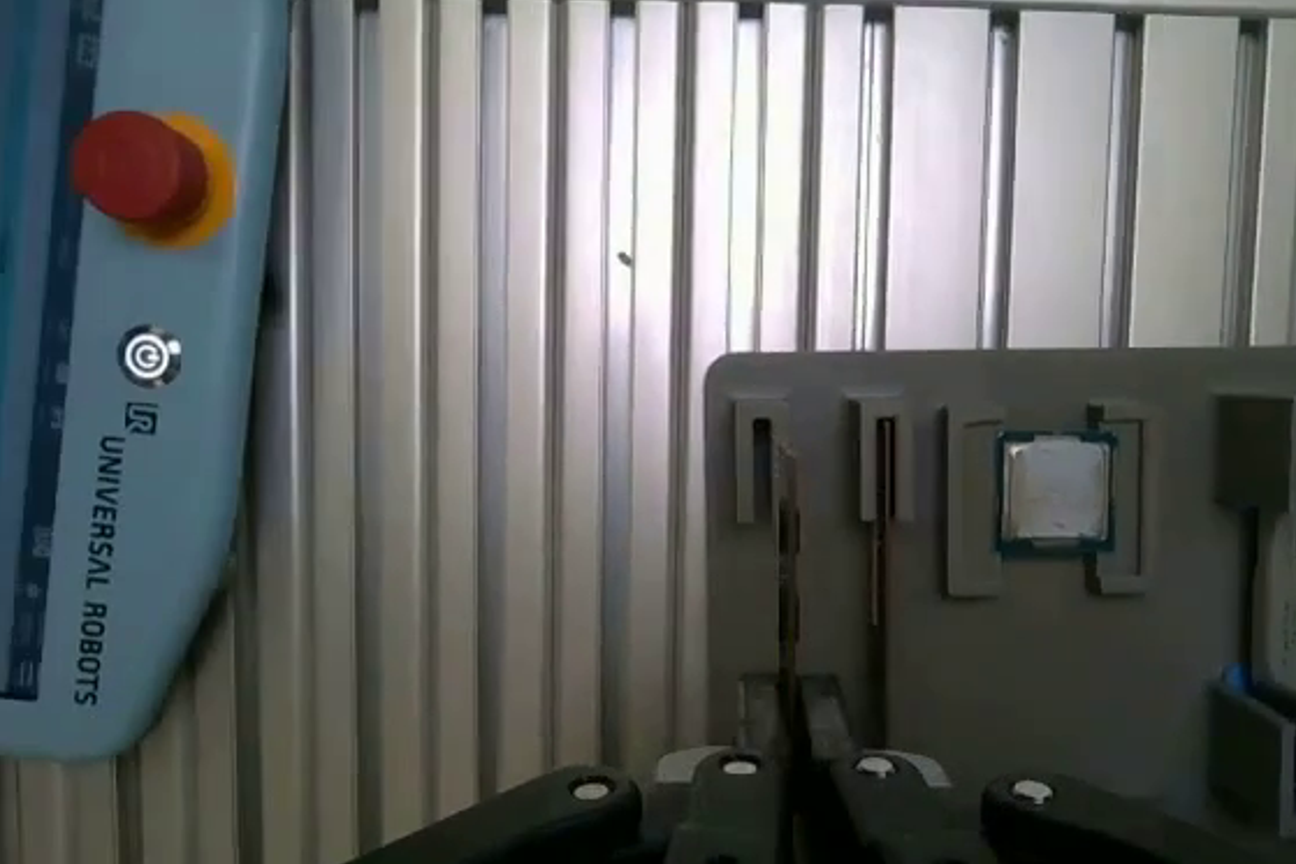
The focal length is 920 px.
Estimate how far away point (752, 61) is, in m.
0.284
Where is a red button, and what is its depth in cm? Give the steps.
Location: (133, 167)
Edges: (109, 216), (168, 128)
Apparent size = sqrt((168 - 109)^2 + (216 - 128)^2) = 106 px
True size: about 2.8 cm
Depth = focal length * true size / apparent size = 920 * 2.8 / 106 = 24.3 cm
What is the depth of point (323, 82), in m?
0.283
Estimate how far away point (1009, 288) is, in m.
0.290
